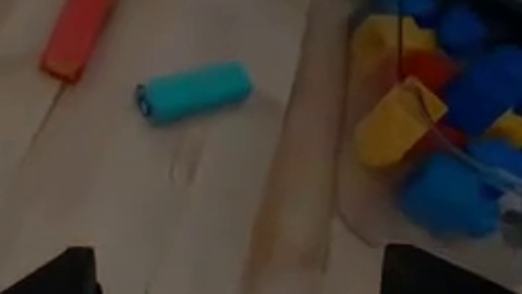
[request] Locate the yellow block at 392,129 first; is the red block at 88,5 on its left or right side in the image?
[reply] Left.
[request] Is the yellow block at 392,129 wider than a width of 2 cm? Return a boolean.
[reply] True
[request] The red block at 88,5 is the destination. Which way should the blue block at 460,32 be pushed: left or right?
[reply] Left.
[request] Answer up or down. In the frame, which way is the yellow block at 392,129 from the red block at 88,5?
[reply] Down.
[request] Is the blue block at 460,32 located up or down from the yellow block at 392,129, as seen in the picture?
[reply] Up.
